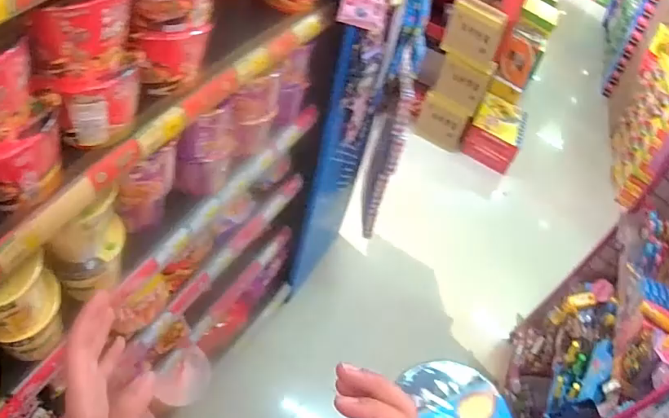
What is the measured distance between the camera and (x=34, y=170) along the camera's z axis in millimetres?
455

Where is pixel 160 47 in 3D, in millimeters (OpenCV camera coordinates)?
(-212, -209, 586)

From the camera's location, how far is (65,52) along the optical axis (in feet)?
1.45

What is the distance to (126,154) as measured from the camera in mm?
589

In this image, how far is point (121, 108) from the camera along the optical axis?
1.776ft

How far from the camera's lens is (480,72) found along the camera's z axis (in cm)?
219.3

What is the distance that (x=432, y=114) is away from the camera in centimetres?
246.1

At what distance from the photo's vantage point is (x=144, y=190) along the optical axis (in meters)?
0.70

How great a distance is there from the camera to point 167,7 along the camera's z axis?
1.720 feet

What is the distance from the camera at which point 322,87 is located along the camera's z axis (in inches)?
44.48
